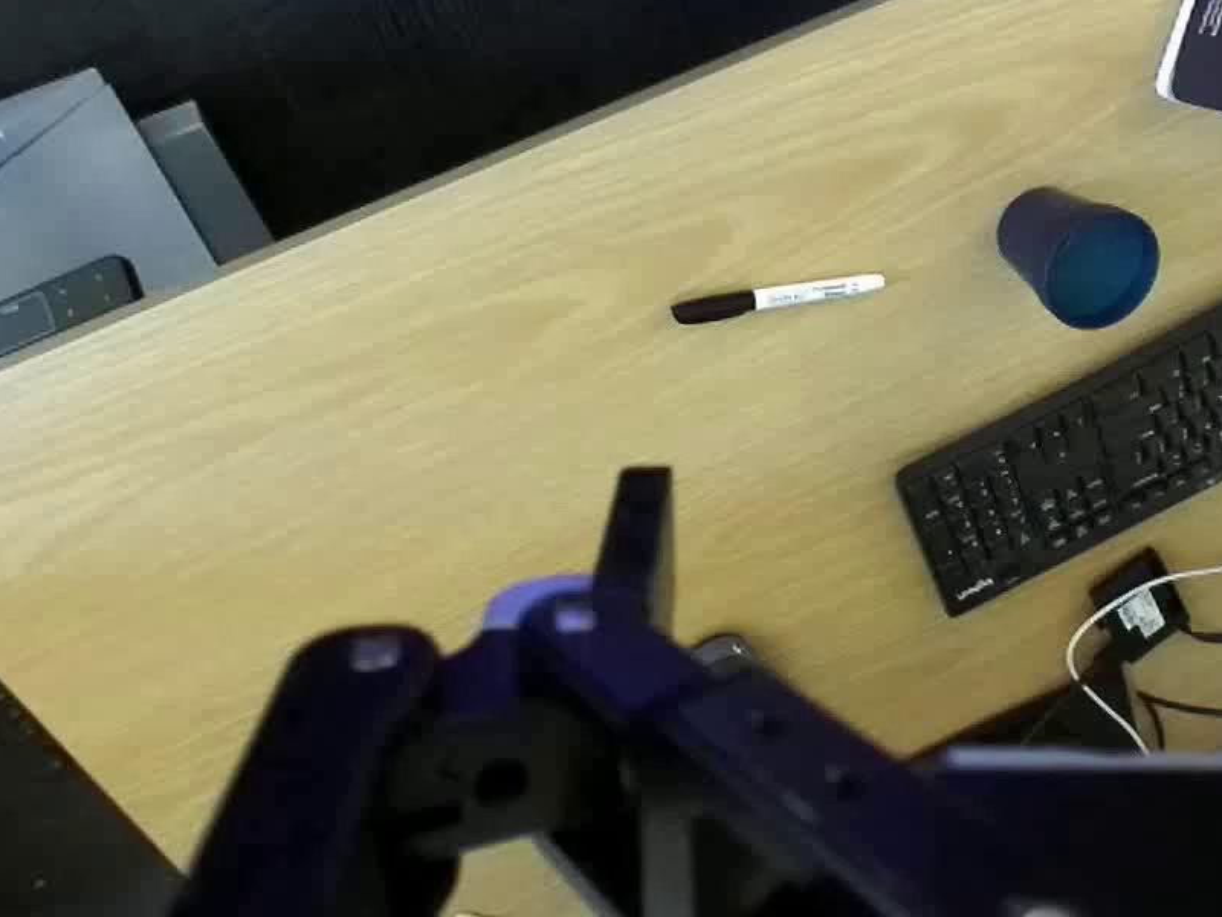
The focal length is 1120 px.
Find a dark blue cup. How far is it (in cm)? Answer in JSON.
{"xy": [1077, 246], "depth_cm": 67.4}
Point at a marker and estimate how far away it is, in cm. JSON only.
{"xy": [718, 307], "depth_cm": 70.3}
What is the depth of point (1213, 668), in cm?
97.9
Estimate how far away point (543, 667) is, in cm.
10.9
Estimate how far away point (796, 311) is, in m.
0.72
